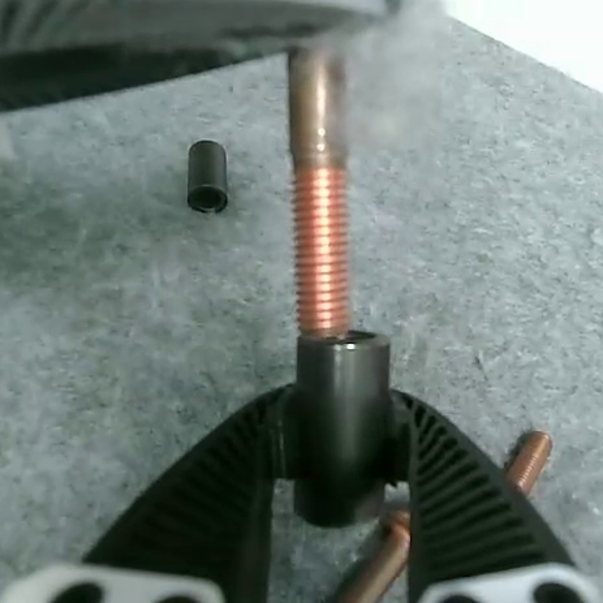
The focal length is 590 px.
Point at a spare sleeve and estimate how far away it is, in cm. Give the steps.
Pixel: (209, 176)
Opposite edges: (188, 176), (227, 176)
Span in pixels = 227 − 188 = 39 px
Actual span ≈ 1.7 cm
Depth = focal length × actual span ÷ span in pixels = 590 × 1.7 ÷ 39 = 25.7 cm
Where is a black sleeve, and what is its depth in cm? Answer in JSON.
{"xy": [343, 408], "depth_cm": 11.3}
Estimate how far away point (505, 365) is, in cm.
24.0
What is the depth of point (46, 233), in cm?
24.3
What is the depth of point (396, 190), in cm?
30.5
